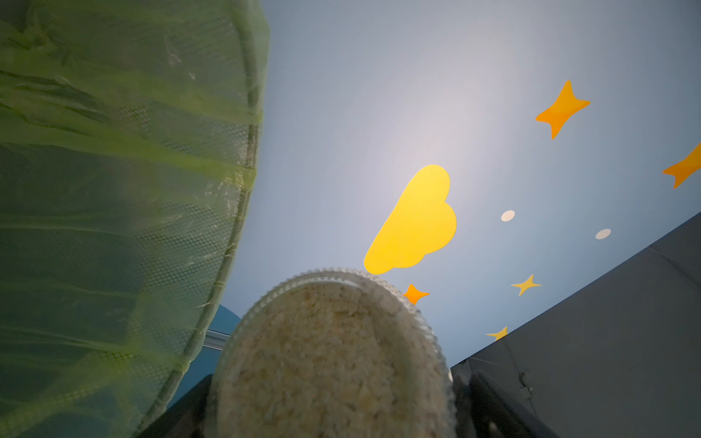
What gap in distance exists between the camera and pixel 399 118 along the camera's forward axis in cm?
33.0

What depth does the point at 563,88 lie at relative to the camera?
0.298 meters

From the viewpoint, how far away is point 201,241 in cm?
21.4

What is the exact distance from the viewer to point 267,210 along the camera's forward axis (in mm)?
442

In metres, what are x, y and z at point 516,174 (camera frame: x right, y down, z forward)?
(0.256, -0.085, 0.368)

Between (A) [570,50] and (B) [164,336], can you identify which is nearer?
(B) [164,336]

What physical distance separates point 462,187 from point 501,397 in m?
0.360

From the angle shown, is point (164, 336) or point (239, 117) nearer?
point (239, 117)

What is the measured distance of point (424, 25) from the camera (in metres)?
0.271

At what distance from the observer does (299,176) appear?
0.397 meters

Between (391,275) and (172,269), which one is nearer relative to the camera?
(172,269)

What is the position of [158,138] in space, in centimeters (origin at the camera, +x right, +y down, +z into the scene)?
(-12.9, -6.3, 16.9)

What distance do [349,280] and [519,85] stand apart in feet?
1.160

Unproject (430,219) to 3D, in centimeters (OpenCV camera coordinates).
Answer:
(14.6, -2.4, 42.6)

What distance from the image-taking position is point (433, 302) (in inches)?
22.31

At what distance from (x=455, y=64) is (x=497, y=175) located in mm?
165

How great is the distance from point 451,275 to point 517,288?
0.477ft

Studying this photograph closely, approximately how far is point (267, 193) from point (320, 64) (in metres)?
0.206

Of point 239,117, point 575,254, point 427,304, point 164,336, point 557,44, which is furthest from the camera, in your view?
point 427,304

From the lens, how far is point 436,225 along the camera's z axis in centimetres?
43.2

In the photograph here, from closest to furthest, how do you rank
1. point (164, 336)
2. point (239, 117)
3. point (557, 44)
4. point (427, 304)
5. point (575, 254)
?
point (239, 117), point (164, 336), point (557, 44), point (575, 254), point (427, 304)

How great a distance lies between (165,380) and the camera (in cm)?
19.1
